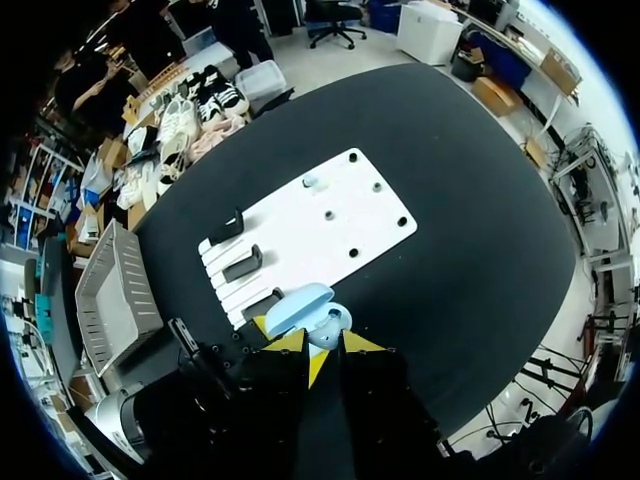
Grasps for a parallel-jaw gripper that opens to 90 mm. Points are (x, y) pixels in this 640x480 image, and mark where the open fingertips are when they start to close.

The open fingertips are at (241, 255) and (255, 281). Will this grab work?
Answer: Yes

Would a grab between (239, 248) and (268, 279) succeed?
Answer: Yes

